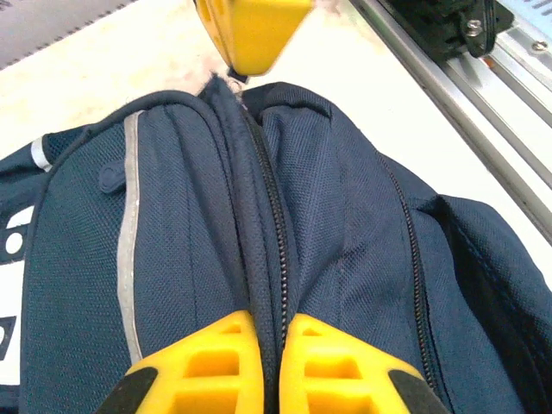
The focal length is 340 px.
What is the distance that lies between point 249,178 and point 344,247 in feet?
0.137

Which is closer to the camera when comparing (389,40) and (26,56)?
(389,40)

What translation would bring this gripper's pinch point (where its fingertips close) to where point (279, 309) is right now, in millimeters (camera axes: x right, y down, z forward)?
(1, -10, -10)

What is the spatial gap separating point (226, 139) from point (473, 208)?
114 millimetres

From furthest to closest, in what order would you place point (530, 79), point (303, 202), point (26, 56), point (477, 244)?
point (26, 56) > point (530, 79) > point (477, 244) > point (303, 202)

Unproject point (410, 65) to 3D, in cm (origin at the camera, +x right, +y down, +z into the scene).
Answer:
(12.6, -13.0, 30.3)

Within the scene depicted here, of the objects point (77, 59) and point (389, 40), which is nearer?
point (389, 40)

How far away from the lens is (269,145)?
0.118 metres

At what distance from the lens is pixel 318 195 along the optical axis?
0.358 ft

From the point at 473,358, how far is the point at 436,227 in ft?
0.187

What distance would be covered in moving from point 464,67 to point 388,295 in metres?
0.251

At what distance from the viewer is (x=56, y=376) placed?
5.33 inches

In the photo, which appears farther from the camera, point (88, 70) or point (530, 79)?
point (88, 70)

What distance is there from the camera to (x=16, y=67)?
49.9 cm

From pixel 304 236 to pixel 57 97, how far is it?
1.522 ft

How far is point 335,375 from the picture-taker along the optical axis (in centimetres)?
7.3

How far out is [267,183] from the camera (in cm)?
10.1

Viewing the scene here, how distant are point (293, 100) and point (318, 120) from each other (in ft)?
0.051

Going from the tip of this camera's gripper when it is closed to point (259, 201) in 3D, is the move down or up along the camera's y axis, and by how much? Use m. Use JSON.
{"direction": "up", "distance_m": 0.037}

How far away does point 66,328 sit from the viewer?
0.137 meters

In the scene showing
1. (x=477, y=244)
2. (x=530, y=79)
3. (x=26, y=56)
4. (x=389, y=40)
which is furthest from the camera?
(x=26, y=56)

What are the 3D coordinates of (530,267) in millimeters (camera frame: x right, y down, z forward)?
(104, 23, 134)

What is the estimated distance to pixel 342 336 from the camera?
77mm

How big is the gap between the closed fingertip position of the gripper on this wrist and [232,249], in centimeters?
2.9

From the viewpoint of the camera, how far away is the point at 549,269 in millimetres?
203

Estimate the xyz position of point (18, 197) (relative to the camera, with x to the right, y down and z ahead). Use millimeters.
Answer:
(-186, -9, 248)

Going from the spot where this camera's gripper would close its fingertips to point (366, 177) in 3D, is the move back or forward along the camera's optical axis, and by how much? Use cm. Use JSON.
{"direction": "forward", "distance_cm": 4.1}
